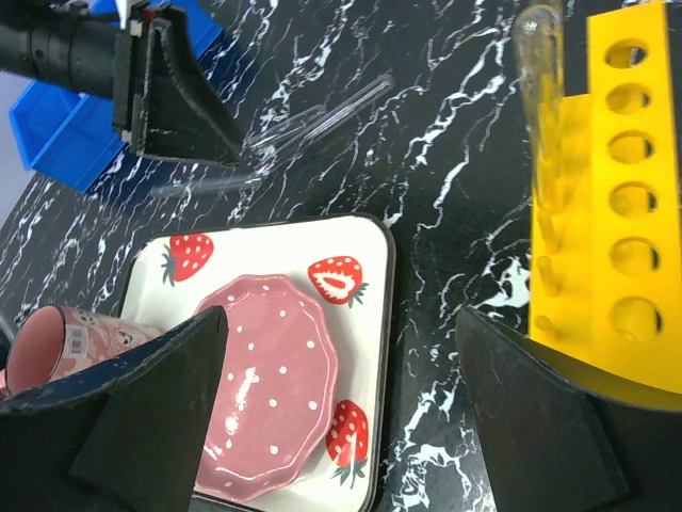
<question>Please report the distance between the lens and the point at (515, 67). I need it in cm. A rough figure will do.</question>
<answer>38 cm.</answer>
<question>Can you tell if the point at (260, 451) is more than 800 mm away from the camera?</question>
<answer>Nope</answer>
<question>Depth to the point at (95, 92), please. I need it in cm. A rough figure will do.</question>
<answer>About 32 cm.</answer>
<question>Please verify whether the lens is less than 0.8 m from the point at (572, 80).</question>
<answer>Yep</answer>
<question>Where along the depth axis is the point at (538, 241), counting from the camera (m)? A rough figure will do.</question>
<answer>Maybe 0.31 m.</answer>
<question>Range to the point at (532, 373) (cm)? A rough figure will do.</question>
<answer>That's 9 cm.</answer>
